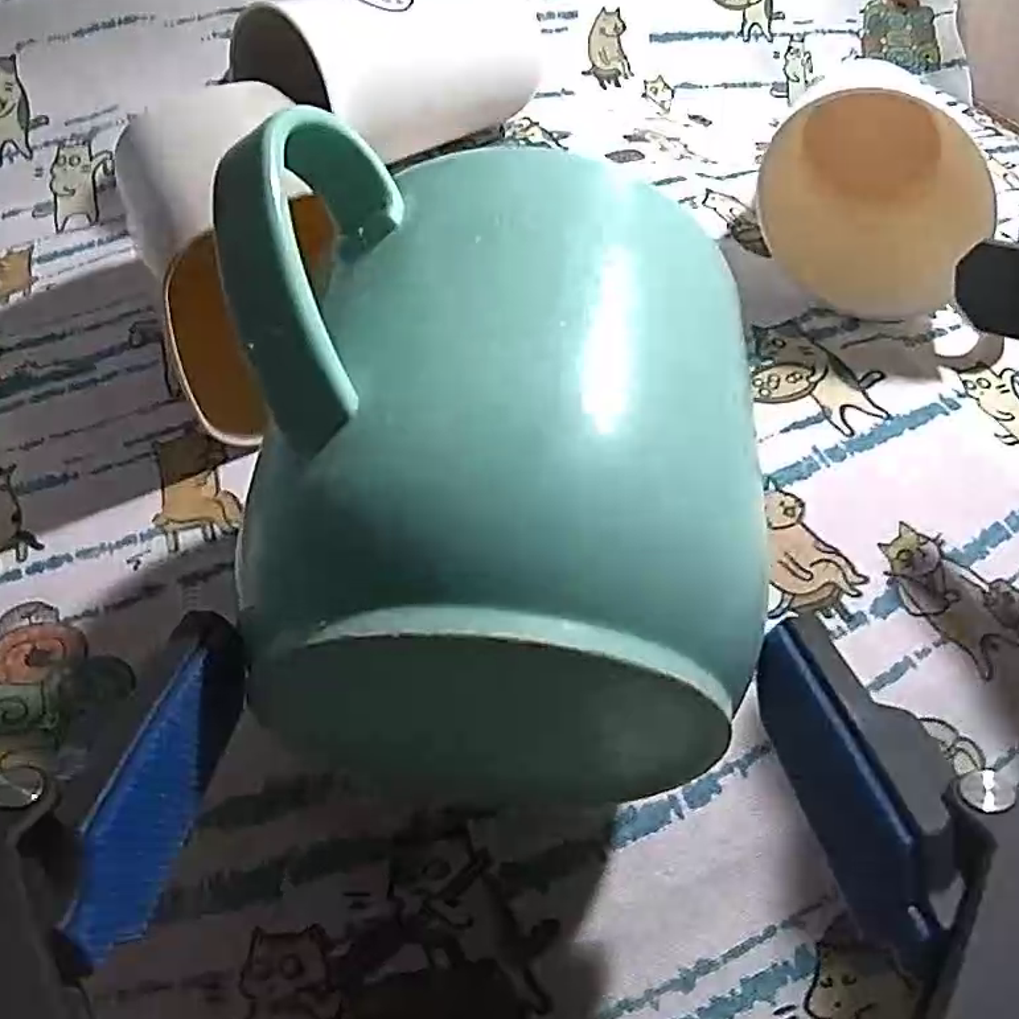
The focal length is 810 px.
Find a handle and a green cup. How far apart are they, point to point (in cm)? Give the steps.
Handle: at (309, 393), depth: about 10.1 cm
Green cup: at (500, 566), depth: about 8.8 cm
Difference across the image: about 3.1 cm
Depth difference = 10.1 - 8.8 = 1.3 cm
Distance = sqrt(difference across the image^2 + depth difference^2) = sqrt(3.1^2 + 1.3^2) = 3.4 cm
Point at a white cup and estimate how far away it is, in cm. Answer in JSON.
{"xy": [875, 190], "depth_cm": 22.6}
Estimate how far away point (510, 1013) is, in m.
0.114
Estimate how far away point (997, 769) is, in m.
0.142
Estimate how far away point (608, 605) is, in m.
0.089
